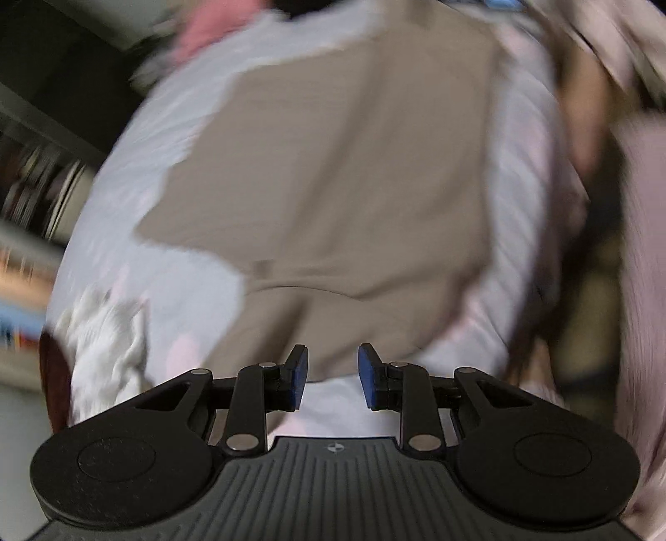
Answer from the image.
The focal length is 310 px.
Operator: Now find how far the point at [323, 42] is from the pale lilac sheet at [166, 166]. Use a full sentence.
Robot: Going straight from the pale lilac sheet at [166, 166] to the point at [323, 42] covers 38.6 cm.
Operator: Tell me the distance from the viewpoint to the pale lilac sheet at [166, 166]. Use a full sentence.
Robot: The distance between the lens and the pale lilac sheet at [166, 166] is 53.7 cm.
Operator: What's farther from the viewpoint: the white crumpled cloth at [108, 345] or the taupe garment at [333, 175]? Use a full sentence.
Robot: Between the white crumpled cloth at [108, 345] and the taupe garment at [333, 175], the more distant from the lens is the white crumpled cloth.
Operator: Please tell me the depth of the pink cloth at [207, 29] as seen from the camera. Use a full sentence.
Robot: In camera coordinates, the pink cloth at [207, 29] has a depth of 89.9 cm.
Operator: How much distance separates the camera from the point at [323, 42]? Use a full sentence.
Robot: The camera is separated from the point at [323, 42] by 41.4 cm.
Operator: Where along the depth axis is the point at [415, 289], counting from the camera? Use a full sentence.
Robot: The estimated depth of the point at [415, 289] from the camera is 19.7 cm.
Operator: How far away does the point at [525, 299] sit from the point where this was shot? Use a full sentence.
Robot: From the look of it, the point at [525, 299] is 18.0 cm from the camera.
